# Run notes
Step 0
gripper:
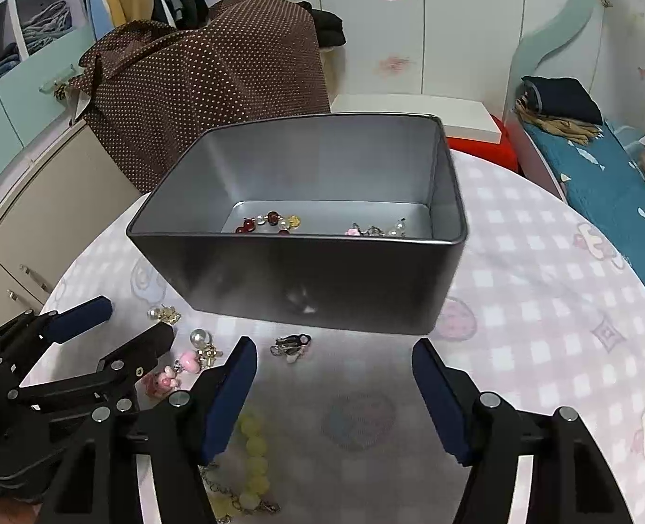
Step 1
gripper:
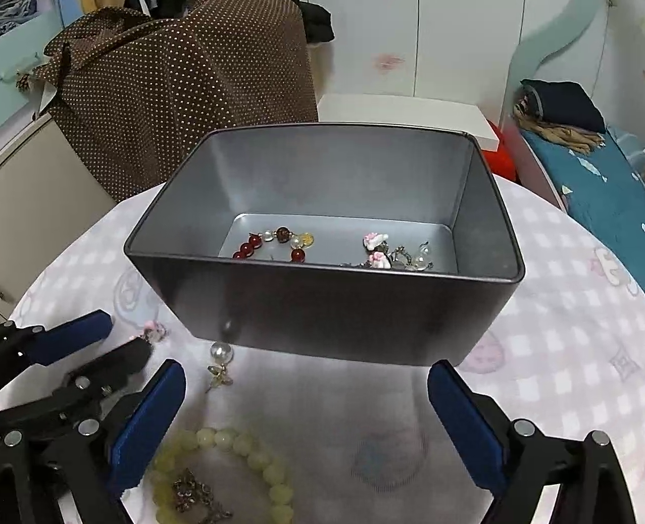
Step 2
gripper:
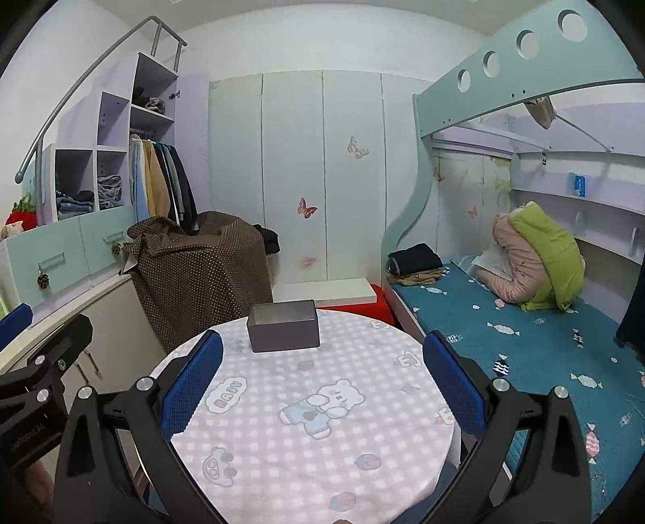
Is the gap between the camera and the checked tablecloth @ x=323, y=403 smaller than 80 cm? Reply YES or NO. YES
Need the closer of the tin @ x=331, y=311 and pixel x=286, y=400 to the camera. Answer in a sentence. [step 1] I'd say the tin @ x=331, y=311.
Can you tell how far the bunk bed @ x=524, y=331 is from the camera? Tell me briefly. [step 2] Roughly 82.2 cm from the viewpoint.
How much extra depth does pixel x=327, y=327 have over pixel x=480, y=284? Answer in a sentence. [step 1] That's about 3.4 cm.
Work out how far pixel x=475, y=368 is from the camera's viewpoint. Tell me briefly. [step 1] Close to 13.0 cm.
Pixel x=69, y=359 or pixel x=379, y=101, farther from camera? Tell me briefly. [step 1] Pixel x=379, y=101.
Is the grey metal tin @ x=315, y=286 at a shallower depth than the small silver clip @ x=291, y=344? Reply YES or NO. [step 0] YES
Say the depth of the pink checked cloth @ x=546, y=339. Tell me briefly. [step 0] 11.6 cm, roughly.
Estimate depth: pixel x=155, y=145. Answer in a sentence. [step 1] Pixel x=155, y=145 sits about 55.8 cm away.
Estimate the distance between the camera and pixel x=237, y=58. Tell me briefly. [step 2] 120.8 cm, roughly.
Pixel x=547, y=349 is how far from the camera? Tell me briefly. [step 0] Approximately 11.3 cm.
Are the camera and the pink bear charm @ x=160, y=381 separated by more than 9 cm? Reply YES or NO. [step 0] YES
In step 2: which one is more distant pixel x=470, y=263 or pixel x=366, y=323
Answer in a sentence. The farther one is pixel x=470, y=263.
